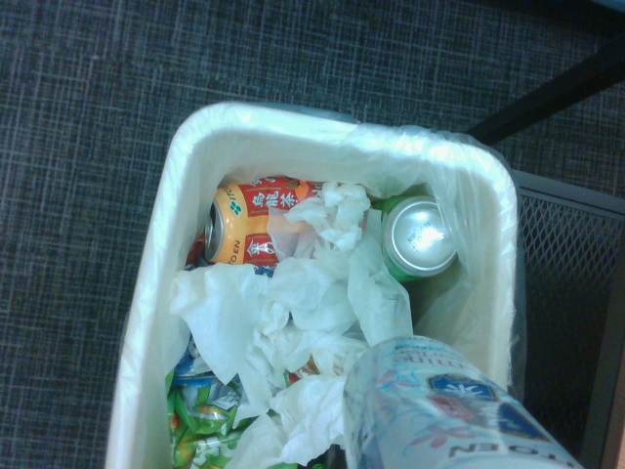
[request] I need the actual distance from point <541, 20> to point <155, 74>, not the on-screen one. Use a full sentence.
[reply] The straight-line distance between point <541, 20> and point <155, 74> is 52.3 centimetres.
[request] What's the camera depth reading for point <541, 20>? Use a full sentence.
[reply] Point <541, 20> sits 82.1 centimetres from the camera.
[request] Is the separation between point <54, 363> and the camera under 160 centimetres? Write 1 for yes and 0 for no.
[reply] 1
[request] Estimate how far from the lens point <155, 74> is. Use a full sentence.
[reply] The range from the camera to point <155, 74> is 73.7 centimetres.
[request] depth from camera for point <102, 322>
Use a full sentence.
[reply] Relative to the camera, point <102, 322> sits at a depth of 71.6 centimetres.
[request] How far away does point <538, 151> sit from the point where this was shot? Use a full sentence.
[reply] In camera coordinates, point <538, 151> has a depth of 80.2 centimetres.
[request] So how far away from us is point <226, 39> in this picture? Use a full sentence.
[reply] From the lens, point <226, 39> is about 75.8 centimetres away.
